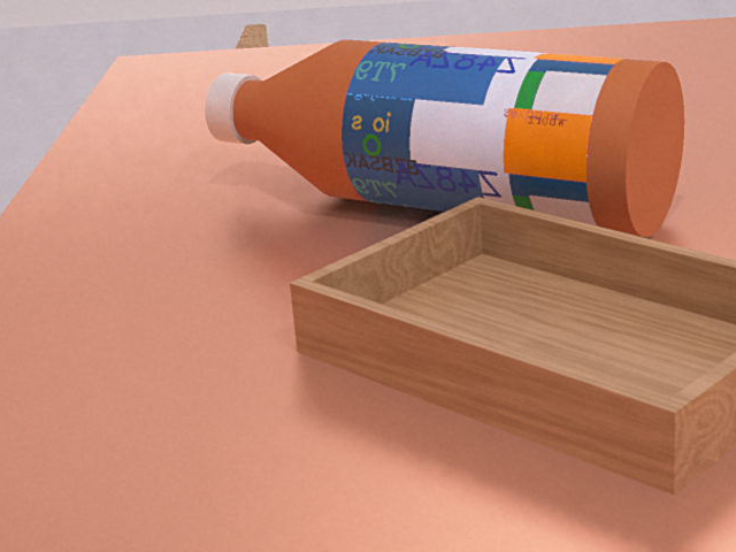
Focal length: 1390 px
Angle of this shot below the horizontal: 23°
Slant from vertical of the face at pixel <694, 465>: 0°
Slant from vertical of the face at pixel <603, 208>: 25°
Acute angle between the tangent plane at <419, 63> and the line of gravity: 67°
